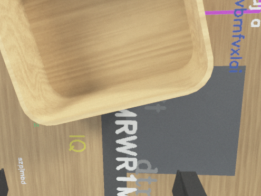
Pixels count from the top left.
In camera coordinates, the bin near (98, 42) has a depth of 27.2 cm.
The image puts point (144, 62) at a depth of 27.6 cm.
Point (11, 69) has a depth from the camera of 21.6 cm.
